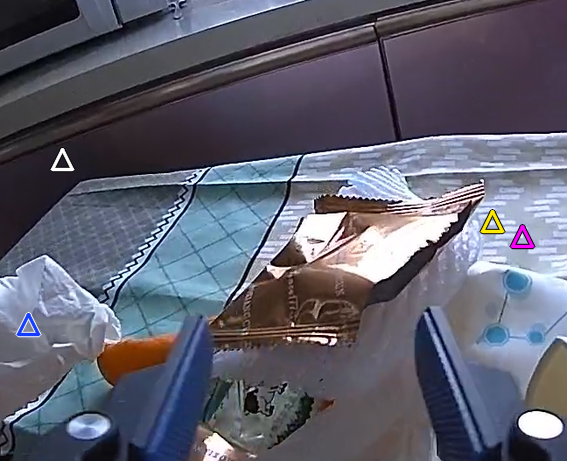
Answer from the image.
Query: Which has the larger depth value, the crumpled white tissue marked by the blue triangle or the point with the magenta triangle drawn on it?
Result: the point with the magenta triangle drawn on it
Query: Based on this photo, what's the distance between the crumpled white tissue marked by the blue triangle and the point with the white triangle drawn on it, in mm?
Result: ~520 millimetres
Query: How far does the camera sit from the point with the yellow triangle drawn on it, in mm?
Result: ~307 millimetres
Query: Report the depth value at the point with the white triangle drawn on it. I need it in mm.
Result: ~655 millimetres
